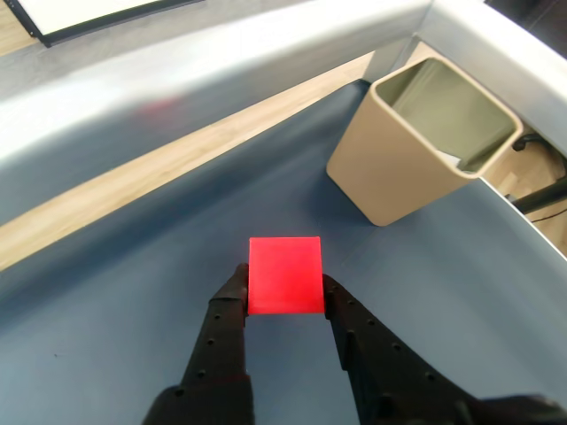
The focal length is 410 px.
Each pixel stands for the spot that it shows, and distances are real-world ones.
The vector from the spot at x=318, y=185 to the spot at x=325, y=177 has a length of 0.4in.
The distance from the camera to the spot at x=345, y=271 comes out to 10.3in.
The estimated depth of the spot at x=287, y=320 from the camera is 9.2in.
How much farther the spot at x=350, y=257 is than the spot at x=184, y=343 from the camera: 2.0in.
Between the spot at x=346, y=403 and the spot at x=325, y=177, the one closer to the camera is the spot at x=346, y=403.
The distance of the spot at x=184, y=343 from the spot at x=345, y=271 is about 4.5in.
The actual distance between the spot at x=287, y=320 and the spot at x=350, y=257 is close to 2.5in.
